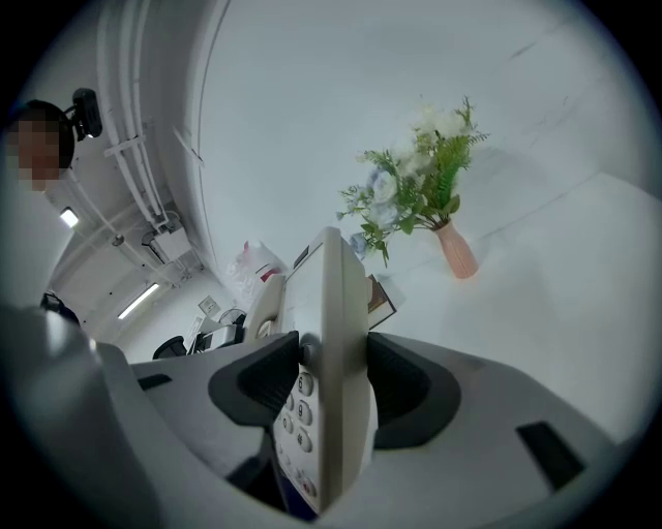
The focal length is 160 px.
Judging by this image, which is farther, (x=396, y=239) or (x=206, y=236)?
(x=206, y=236)

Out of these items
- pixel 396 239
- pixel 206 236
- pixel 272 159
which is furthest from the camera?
pixel 206 236

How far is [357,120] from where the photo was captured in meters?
0.320

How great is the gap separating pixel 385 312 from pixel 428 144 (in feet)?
1.231

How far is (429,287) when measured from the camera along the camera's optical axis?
357 millimetres

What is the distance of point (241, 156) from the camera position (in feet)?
2.039

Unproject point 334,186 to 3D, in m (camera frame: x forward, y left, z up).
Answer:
(0.478, -0.012, 0.235)

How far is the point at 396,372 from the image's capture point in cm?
6.9

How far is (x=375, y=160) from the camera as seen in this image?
24.2 centimetres

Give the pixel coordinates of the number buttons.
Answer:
[304,412]

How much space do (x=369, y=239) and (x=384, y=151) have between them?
0.162 meters

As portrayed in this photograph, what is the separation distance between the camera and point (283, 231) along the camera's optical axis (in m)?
0.779

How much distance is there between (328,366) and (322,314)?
0.105 ft

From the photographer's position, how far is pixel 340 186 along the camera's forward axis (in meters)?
0.466

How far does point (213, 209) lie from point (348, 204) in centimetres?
148.7

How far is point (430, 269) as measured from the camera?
40.9 centimetres

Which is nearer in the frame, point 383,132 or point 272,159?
point 383,132

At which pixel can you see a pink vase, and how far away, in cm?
(455,252), 26.8 cm

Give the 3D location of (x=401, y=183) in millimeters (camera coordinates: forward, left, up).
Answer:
(200, -101, 109)
